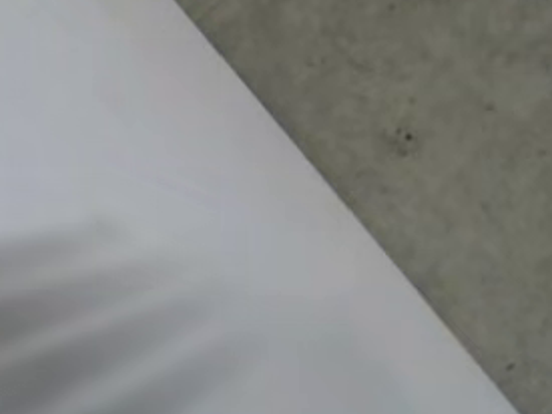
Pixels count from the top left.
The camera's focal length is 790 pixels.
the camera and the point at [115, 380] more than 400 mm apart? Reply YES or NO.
NO
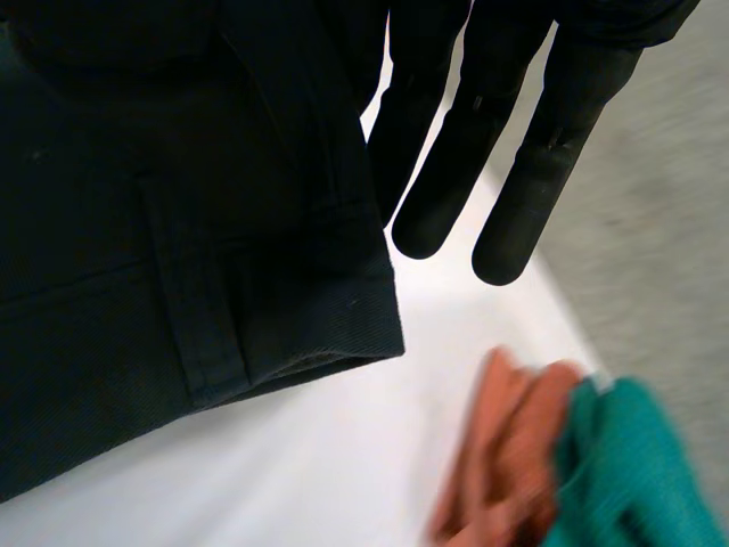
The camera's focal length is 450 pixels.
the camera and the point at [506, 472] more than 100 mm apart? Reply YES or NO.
YES
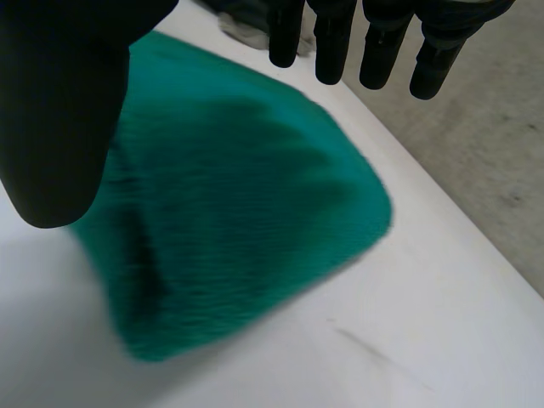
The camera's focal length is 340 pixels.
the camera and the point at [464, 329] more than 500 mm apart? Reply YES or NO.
NO
